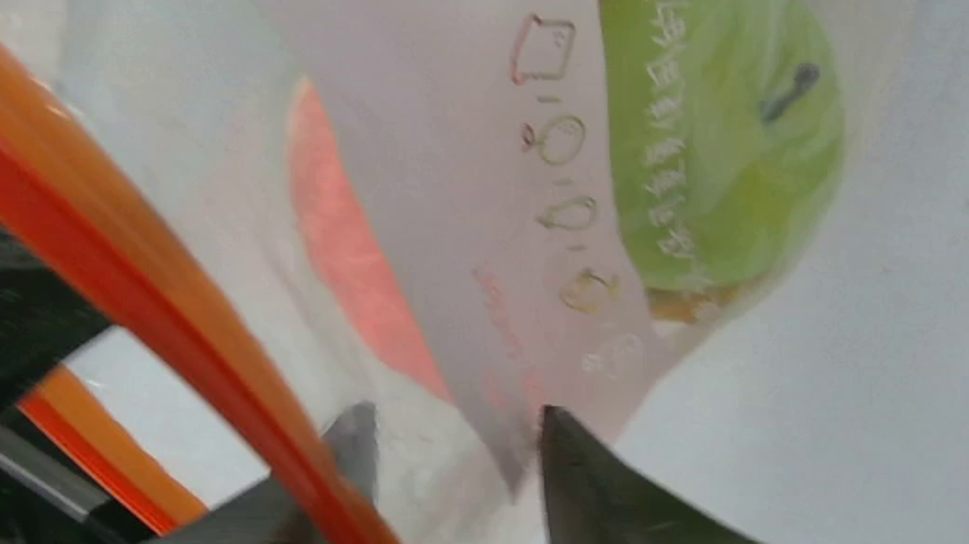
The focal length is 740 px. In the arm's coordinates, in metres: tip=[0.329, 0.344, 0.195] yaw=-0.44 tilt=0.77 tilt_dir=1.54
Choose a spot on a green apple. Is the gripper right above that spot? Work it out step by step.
Green apple: at (725, 107)
Going straight down, the gripper lands at: (606, 289)
Gap right in the picture ≈ 0.045 m
Gap up in the picture ≈ 0.070 m
Picture right, in the arm's axes = (cos(yaw), sin(yaw)) = (cos(-0.44), sin(-0.44)) = (0.905, -0.426)
Picture up, in the arm's axes = (-sin(yaw), cos(yaw)) = (0.426, 0.905)
Move = gap right * picture right + gap up * picture up = 0.045 * (0.905, -0.426) + 0.070 * (0.426, 0.905) = (0.071, 0.044) m
Target = tip + move = (0.329, 0.344) + (0.071, 0.044) = (0.400, 0.388) m
Distance to move = sqrt(0.071^2 + 0.044^2) = 0.084 m
Lined up (within 0.02 m)? 0.084 >= 0.02, so no
